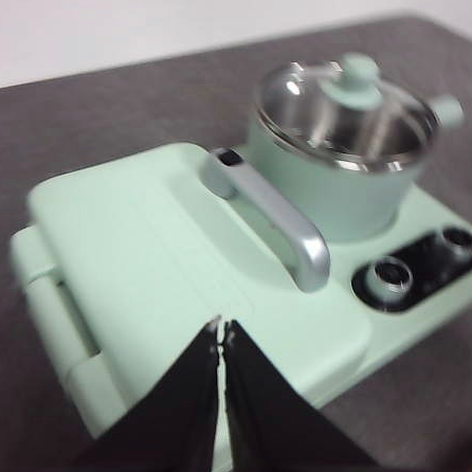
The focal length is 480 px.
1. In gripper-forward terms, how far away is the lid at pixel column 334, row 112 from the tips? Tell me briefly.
311 mm forward.
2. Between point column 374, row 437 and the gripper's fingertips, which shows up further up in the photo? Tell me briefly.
The gripper's fingertips are further up in the photo.
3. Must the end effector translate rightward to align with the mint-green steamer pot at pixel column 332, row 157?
yes
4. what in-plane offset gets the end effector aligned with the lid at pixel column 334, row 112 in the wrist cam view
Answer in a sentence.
95 mm to the right and 15 mm up should do it.
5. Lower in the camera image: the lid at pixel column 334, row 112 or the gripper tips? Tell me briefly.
The gripper tips are lower in the camera image.
